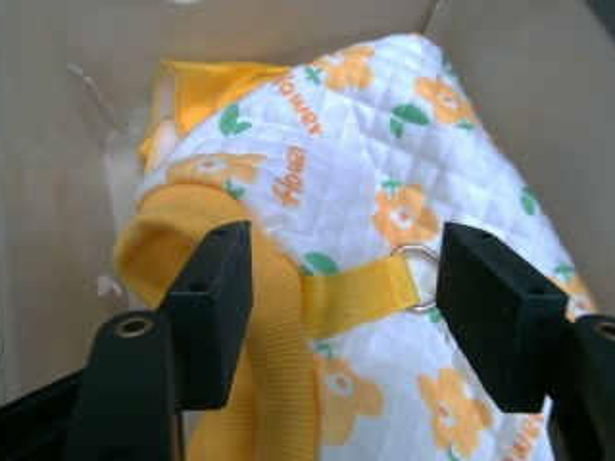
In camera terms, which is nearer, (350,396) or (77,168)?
(350,396)

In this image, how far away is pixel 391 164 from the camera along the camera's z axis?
0.538 feet

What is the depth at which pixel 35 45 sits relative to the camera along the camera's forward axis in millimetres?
140

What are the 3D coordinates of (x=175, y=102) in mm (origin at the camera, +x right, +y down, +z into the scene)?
(-56, -54, 177)

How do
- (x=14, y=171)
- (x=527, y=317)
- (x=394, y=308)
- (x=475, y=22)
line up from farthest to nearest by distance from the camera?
(x=475, y=22)
(x=394, y=308)
(x=14, y=171)
(x=527, y=317)

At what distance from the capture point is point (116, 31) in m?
0.159

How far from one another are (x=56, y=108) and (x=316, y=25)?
11.2cm

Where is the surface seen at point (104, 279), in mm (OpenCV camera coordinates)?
(-77, 19, 158)

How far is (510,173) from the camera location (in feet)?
0.515

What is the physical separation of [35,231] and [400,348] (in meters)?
0.119

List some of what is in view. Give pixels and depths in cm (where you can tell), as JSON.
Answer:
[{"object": "small metal ring", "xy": [418, 277]}, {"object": "yellow ribbed cuff", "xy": [273, 337], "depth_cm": 11.7}, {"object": "yellow strap", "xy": [350, 296], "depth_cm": 13.3}, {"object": "garment", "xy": [398, 173], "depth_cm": 16.4}]

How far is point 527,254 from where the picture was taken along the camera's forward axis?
0.494ft

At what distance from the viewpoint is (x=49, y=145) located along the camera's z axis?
143 millimetres

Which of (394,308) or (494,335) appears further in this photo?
(394,308)

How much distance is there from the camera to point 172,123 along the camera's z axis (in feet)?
0.581

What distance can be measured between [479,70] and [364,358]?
141 mm

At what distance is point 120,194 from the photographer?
181mm

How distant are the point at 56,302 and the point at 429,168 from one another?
0.437 ft
